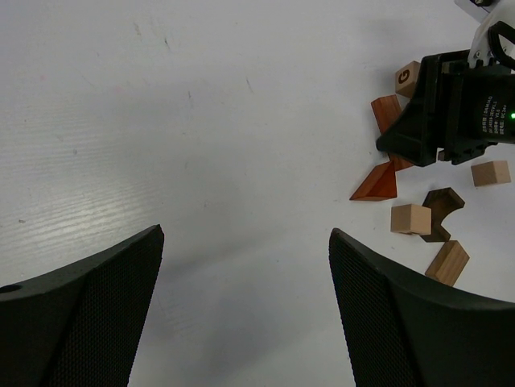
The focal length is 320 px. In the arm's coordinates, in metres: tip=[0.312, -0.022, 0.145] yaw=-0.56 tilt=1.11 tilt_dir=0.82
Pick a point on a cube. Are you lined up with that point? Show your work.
Cube: pixel (410, 218)
Spot straight below the gripper: (194, 244)
Offset right in the picture ≈ 0.226 m
Offset up in the picture ≈ 0.032 m
Picture right, in the arm's axes = (cos(yaw), sin(yaw)) = (cos(-0.56), sin(-0.56)) = (0.847, -0.531)
Picture up, in the arm's axes = (-sin(yaw), cos(yaw)) = (0.531, 0.847)
Move = offset right × picture right + offset up × picture up = 0.226 × (0.847, -0.531) + 0.032 × (0.531, 0.847) = (0.208, -0.093) m
Goal = tip + move = (0.312, -0.022) + (0.208, -0.093) = (0.520, -0.115) m
Length of the move = √(0.208² + (-0.093)²) = 0.228 m
Lined up (within 0.02 m)? 0.228 ≥ 0.02, so no
